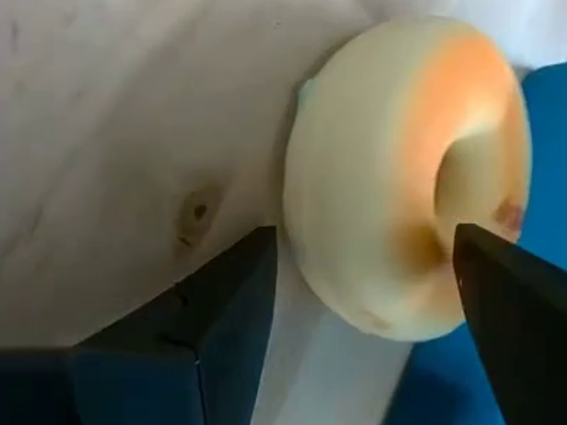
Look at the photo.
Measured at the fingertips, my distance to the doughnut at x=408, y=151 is 2.5 centimeters.
